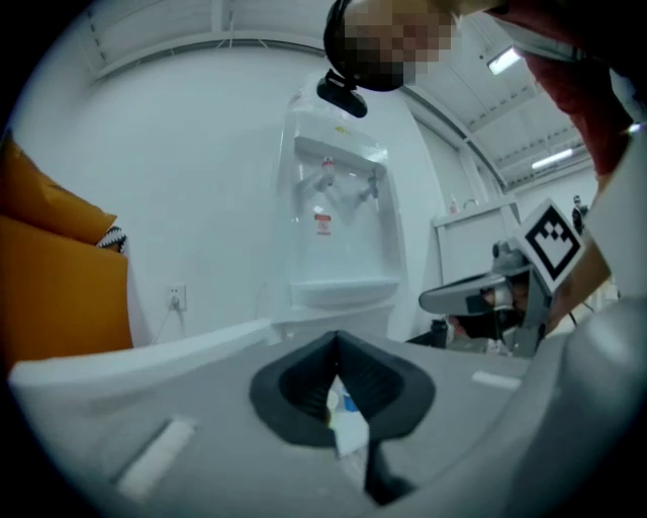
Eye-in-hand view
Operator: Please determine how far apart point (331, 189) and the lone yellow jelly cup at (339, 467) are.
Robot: I don't see the lone yellow jelly cup anywhere in the frame.
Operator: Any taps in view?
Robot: yes
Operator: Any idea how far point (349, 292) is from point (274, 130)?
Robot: About 864 millimeters.
